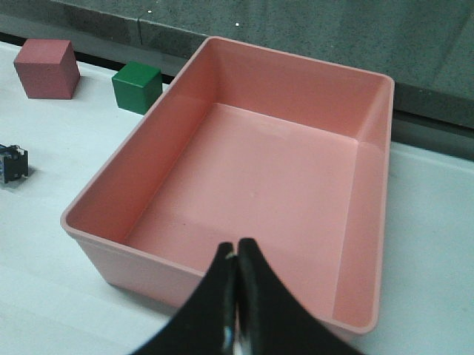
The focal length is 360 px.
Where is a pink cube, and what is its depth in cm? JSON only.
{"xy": [45, 63], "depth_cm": 48.6}
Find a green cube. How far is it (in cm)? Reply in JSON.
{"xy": [137, 84], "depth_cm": 48.7}
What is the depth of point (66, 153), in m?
0.463
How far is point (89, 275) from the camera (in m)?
0.356
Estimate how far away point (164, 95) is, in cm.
39.0
